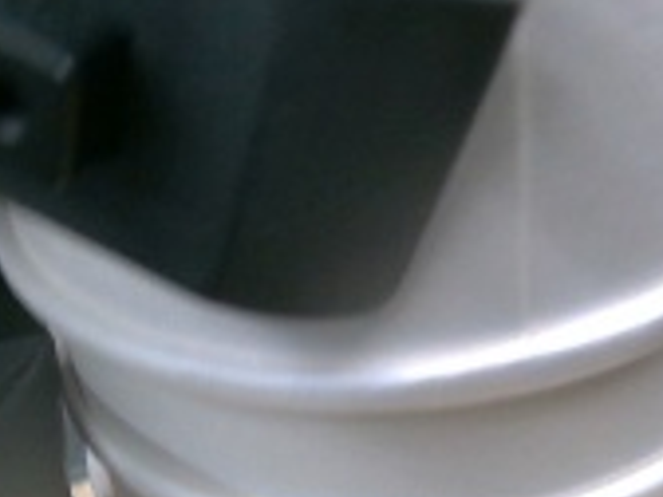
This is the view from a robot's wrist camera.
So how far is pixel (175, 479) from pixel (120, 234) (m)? 0.026 m.
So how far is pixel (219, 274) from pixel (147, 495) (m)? 0.030 m.
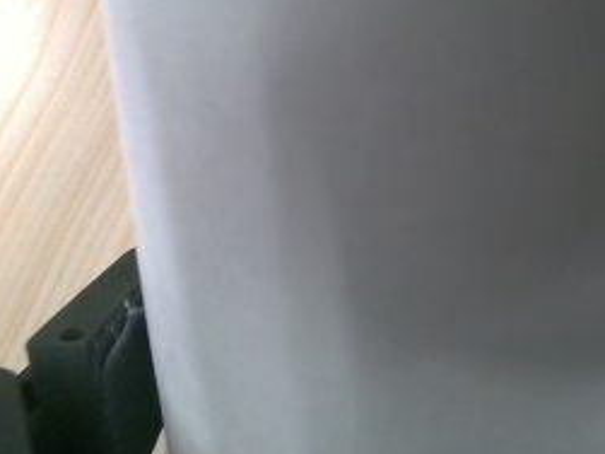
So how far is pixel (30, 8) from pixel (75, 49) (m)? 0.035 m.
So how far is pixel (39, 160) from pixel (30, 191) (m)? 0.015 m.
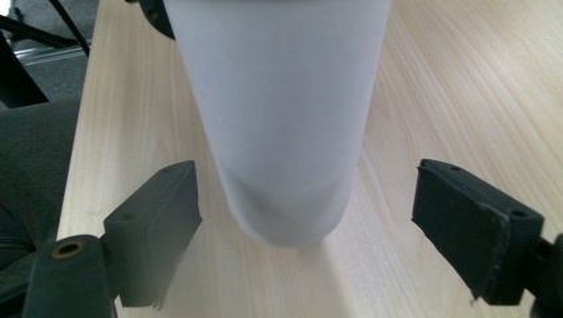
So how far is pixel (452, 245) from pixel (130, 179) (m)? 0.215 m.
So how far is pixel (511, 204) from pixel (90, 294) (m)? 0.089 m.
